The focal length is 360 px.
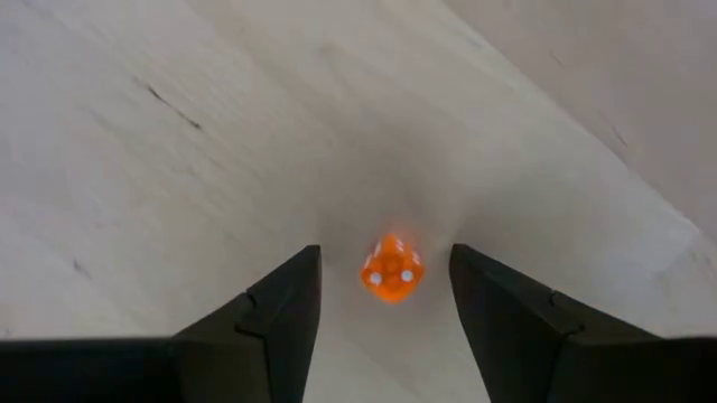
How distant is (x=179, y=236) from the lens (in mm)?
112

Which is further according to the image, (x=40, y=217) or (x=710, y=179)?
(x=40, y=217)

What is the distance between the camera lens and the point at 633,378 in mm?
46

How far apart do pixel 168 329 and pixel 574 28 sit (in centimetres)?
14.8

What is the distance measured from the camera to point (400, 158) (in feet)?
0.333

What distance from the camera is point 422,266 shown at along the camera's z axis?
0.104 metres

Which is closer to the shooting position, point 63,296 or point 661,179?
point 661,179

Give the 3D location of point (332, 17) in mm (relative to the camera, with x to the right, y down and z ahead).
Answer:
(-7, -49, 97)

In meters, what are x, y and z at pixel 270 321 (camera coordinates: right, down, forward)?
(-0.015, 0.021, 0.062)

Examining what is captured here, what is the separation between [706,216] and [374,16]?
103 mm

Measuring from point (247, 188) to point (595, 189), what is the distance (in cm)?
9.8

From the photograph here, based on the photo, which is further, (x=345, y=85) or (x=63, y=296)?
(x=63, y=296)

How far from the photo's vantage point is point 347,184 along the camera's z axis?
0.342 ft

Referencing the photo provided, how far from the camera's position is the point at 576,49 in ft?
0.302

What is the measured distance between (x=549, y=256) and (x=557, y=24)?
6.2 centimetres

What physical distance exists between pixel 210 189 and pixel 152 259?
31mm

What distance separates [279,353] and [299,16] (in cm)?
8.4

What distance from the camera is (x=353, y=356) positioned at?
11.3 cm

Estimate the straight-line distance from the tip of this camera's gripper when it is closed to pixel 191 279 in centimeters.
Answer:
6.4

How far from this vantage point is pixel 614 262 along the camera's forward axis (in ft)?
0.329

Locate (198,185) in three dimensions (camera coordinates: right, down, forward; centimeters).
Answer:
(-4.8, -0.4, 10.9)

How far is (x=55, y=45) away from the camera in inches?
4.17

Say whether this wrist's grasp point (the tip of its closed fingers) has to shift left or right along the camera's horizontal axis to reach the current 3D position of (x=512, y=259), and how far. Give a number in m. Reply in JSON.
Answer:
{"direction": "right", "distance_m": 0.034}

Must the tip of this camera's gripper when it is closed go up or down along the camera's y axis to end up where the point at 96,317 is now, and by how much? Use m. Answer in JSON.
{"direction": "down", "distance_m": 0.021}

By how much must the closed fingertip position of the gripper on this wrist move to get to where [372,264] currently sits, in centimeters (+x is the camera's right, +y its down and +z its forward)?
(-0.6, 0.0, -0.7)
